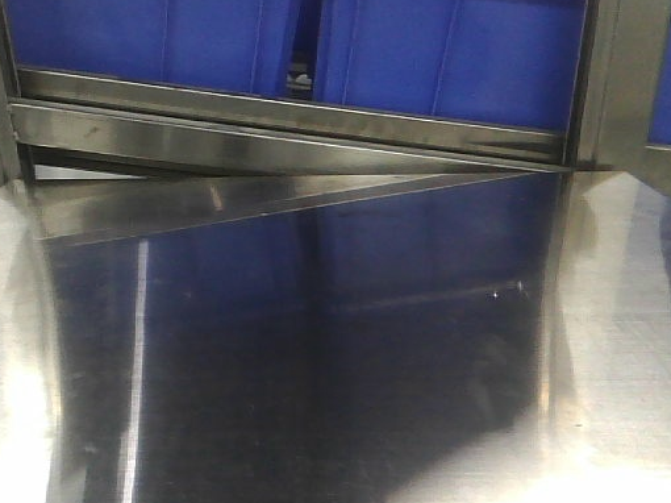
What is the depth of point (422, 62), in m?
0.698
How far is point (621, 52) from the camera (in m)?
0.611
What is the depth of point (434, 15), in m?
0.683
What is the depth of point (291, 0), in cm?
71.2
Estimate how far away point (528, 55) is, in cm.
69.4
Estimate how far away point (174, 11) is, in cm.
70.1
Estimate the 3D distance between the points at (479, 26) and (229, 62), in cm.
27.2
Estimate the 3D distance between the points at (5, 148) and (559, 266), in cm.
60.5
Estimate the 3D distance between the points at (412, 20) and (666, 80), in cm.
28.8
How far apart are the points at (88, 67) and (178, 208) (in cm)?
19.7
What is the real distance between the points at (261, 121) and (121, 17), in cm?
19.1
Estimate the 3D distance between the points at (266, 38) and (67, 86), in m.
0.218
